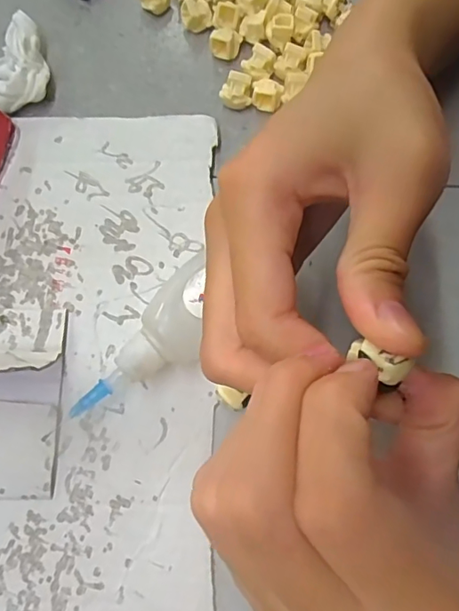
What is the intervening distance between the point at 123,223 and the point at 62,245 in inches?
1.13

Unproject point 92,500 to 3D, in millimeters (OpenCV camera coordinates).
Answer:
(-55, 78, 210)

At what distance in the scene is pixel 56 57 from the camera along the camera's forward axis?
255mm

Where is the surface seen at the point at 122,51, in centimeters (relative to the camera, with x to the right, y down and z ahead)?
(-5.4, -12.9, 25.6)

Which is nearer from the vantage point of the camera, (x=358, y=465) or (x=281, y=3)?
(x=358, y=465)

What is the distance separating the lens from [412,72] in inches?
6.15

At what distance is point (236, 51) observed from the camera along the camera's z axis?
0.251 m

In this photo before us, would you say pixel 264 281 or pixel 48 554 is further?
pixel 48 554

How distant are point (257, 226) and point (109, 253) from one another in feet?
0.362

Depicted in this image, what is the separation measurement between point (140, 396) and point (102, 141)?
0.395 ft

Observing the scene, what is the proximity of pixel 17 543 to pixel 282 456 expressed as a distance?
0.152 meters

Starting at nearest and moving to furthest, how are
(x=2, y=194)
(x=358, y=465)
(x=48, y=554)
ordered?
(x=358, y=465) → (x=48, y=554) → (x=2, y=194)

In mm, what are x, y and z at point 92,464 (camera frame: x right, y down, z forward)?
(-56, 65, 213)

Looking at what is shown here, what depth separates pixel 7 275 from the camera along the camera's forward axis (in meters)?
0.229

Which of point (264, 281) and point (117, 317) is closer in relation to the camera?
point (264, 281)

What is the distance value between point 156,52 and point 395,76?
14.7cm

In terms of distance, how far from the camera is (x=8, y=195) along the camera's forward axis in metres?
0.237

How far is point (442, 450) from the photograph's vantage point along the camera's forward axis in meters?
0.143

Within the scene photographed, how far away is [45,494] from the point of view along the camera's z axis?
20.9 cm

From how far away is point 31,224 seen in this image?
234mm

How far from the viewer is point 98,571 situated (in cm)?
20.5

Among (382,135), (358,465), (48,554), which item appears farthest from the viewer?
(48,554)

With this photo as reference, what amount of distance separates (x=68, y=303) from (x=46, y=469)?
68 mm
